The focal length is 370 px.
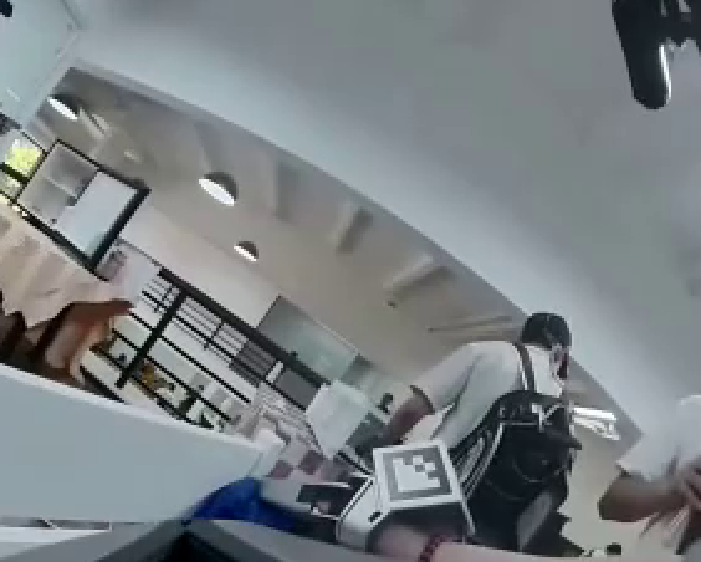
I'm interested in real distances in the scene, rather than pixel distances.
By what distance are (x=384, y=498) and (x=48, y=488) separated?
0.255 meters

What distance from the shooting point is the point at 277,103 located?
2699mm

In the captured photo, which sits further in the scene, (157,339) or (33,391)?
(157,339)

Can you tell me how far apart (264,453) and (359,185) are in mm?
2436

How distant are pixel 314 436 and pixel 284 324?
12.934 feet

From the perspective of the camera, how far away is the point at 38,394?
0.147 m

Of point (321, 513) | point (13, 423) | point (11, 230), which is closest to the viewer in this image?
point (13, 423)

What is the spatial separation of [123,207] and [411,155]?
2.020m

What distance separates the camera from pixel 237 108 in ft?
8.651

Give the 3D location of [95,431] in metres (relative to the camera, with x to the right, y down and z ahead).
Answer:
(-0.156, 0.097, 0.188)

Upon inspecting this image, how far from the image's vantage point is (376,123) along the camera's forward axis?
9.195 feet

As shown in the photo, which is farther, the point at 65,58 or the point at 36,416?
the point at 65,58

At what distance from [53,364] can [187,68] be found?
2494 mm

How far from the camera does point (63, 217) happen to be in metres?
1.451

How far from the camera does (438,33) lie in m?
3.051

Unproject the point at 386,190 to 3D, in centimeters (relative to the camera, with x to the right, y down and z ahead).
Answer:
(25.5, -60.9, 269.7)

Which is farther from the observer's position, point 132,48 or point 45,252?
point 132,48

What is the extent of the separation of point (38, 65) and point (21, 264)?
223.0 centimetres

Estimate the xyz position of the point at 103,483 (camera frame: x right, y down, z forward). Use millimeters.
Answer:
(-166, 147, 201)

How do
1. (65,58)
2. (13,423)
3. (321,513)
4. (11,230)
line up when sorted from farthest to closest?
(65,58), (11,230), (321,513), (13,423)

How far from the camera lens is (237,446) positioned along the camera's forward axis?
337 mm

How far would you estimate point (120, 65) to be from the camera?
2.553 meters

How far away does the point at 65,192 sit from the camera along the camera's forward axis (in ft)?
5.112
